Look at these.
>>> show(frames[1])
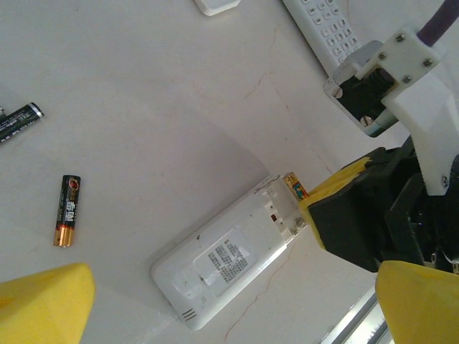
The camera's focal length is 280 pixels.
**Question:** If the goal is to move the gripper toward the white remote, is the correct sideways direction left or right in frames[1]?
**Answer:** right

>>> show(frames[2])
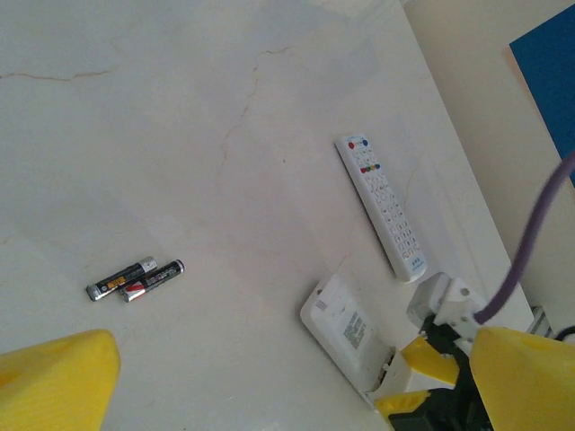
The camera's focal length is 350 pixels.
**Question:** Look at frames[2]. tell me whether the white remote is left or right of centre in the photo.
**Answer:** right

